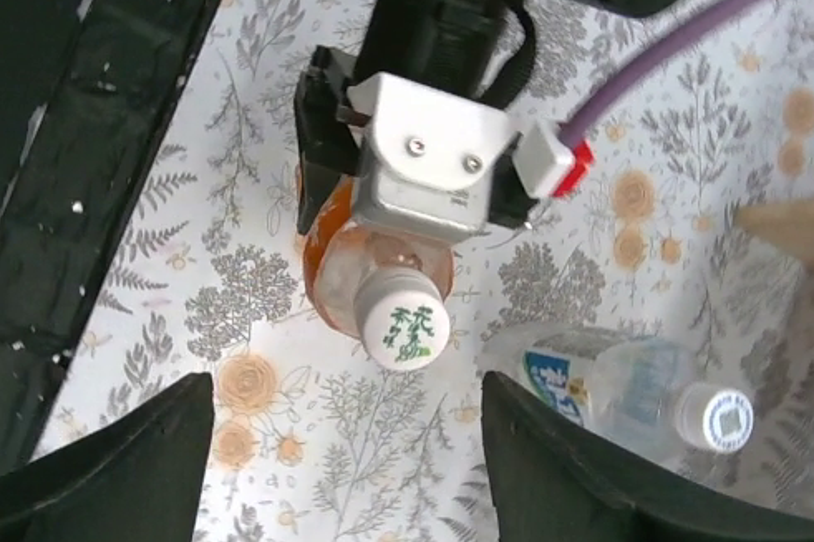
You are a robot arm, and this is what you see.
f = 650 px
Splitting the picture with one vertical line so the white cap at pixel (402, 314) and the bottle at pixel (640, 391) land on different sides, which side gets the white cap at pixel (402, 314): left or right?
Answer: left
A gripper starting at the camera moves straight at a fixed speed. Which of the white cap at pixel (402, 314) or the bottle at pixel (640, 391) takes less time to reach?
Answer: the white cap
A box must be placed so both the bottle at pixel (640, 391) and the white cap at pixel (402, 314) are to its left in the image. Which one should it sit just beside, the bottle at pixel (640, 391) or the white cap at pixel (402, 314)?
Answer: the bottle
